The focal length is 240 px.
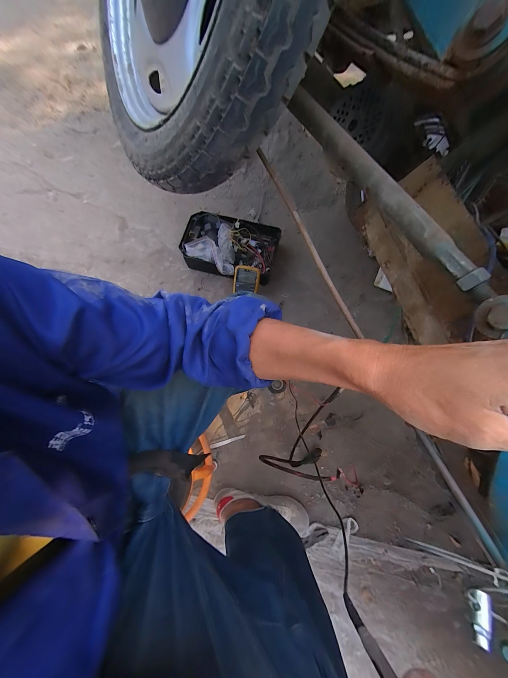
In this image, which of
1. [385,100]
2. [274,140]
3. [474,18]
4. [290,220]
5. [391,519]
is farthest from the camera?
[274,140]

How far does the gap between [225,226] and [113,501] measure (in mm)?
841

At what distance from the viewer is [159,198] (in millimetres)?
990

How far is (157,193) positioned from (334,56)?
88.6 cm

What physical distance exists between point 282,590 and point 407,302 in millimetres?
431

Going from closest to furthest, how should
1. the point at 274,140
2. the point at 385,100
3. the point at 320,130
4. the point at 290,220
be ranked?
the point at 320,130 < the point at 385,100 < the point at 290,220 < the point at 274,140

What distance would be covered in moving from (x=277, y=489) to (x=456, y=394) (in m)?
0.733

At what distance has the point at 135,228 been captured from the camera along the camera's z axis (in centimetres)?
97.1

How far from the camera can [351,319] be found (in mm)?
281

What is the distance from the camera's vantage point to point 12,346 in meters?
0.175

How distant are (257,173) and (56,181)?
87.5 cm

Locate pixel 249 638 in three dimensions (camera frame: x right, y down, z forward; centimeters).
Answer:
(-0.5, 33.1, 27.0)

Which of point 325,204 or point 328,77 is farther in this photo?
point 325,204

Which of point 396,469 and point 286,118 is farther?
point 286,118

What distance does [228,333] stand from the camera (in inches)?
10.85

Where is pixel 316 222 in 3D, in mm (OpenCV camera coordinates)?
(275, -511, 1072)

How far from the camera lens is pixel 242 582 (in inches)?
13.28

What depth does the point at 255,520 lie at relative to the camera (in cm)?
56.4

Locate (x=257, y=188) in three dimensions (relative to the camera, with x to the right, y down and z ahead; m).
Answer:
(0.017, -0.665, 1.074)

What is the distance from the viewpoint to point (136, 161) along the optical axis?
0.356 metres

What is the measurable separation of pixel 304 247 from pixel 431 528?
0.997 meters

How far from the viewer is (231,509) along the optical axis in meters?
0.616

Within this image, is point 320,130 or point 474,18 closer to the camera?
point 474,18
